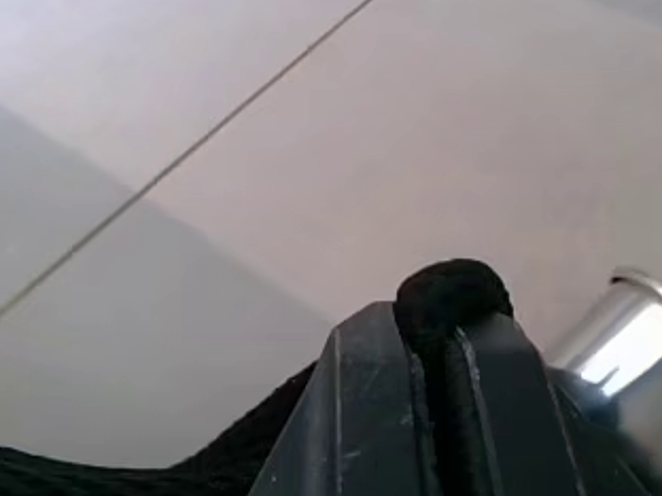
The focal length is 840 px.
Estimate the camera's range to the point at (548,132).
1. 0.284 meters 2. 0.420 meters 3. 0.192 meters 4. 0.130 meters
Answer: 1.
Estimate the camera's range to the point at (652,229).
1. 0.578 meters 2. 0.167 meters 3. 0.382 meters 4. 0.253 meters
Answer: 4.
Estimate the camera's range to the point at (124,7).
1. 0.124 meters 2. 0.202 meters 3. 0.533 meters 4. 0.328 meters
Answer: 4.
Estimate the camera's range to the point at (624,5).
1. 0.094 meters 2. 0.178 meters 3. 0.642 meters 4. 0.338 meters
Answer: 4.
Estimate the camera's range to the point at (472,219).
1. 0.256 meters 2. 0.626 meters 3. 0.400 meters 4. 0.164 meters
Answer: 1.
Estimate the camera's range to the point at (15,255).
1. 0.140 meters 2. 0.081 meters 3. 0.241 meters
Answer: 3.
